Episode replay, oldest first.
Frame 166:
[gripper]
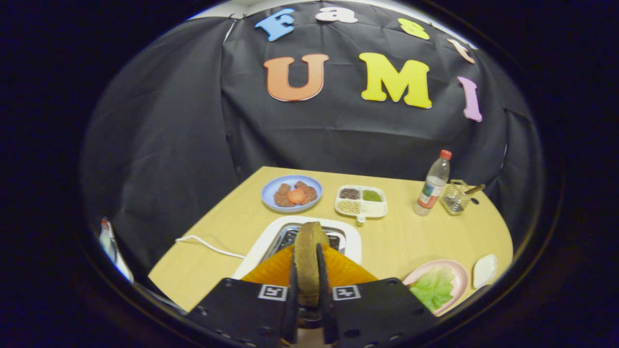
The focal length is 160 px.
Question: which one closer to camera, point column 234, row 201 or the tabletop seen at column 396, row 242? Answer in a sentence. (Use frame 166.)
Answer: The closer one is the tabletop seen at column 396, row 242.

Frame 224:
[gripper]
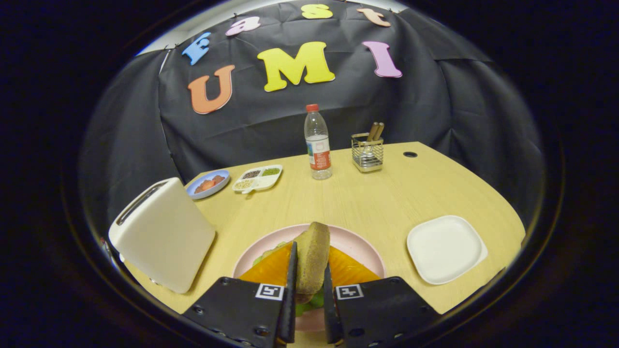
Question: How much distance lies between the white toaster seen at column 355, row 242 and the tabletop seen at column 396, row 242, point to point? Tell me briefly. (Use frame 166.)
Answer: ~246 mm

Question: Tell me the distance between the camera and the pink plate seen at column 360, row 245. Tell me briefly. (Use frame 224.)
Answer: Its depth is about 200 mm.

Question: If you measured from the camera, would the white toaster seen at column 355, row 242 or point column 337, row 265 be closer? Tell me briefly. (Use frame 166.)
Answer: Point column 337, row 265, it seems.

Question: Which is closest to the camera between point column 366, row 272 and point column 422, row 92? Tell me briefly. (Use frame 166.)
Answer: Point column 366, row 272 is closer to the camera.

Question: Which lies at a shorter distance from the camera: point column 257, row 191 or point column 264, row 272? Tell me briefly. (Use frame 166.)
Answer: The nearer one is point column 264, row 272.

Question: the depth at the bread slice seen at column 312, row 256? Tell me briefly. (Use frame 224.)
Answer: Depth: 97 mm.

